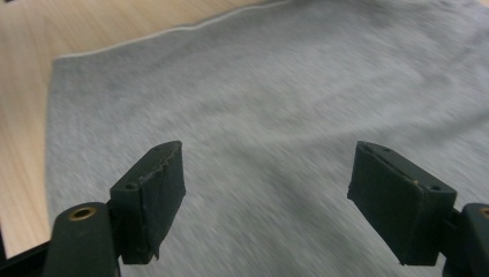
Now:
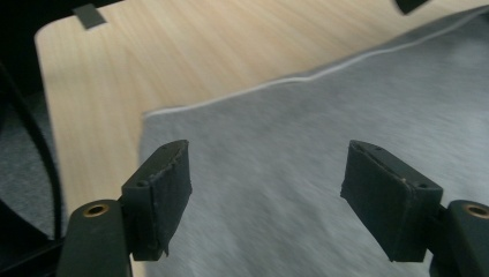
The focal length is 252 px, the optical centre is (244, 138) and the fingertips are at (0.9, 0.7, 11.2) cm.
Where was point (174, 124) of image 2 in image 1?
[79, 64]
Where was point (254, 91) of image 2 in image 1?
[148, 38]
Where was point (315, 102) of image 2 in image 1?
[196, 44]
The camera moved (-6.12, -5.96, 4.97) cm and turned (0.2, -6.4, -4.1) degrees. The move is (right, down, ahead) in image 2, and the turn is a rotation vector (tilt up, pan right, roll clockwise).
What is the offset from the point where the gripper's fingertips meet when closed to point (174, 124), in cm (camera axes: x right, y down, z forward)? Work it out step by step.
Same point in image 1: (79, 64)
Lens distortion: small
With the camera's turn undone = (79, 64) rotated by (-0.2, 6.4, 4.1) degrees = (122, 60)
Shift in y = 60 - 124 = -64 px
Pixels from centre = 60 - 138 = -78 px
Depth = (focal length · move down - pixels from centre · move ahead) / shift = (252 · (-5.96) - (-78) · 4.97) / (-64) = (-1501.92 - (-387.66)) / (-64) = -1114.26 / (-64) = 17.4 cm
Right of the camera = (x - centre x) · depth / focal length = (174 - 244) · 17.4 / 252 = -4.8 cm
Down from the camera = (y - centre y) · depth / focal length = (124 - 138) · 17.4 / 252 = -1.0 cm
From the fingertips = (right, down, depth) - fingertips = (-4.8, -1.0, 17.4) - (0.9, 0.7, 11.2) = (-5.7, -1.7, 6.2) cm
Between the fingers? no
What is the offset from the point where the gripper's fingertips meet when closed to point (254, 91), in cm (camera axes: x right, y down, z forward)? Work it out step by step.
Same point in image 1: (148, 38)
Lens distortion: small
With the camera's turn undone = (148, 38) rotated by (-0.2, 6.4, 4.1) degrees = (186, 37)
Shift in x = 186 - 254 = -68 px
Pixels from centre = 186 - 244 = -58 px
Depth = (focal length · move right - pixels from centre · move ahead) / shift = (252 · (-6.12) - (-58) · 4.97) / (-68) = (-1542.24 - (-288.26)) / (-68) = -1253.98 / (-68) = 18.4 cm
Right of the camera = (x - centre x) · depth / focal length = (254 - 244) · 18.4 / 252 = 0.7 cm
Down from the camera = (y - centre y) · depth / focal length = (91 - 138) · 18.4 / 252 = -3.4 cm
From the fingertips = (right, down, depth) - fingertips = (0.7, -3.4, 18.4) - (0.9, 0.7, 11.2) = (-0.2, -4.1, 7.2) cm
Between the fingers? no
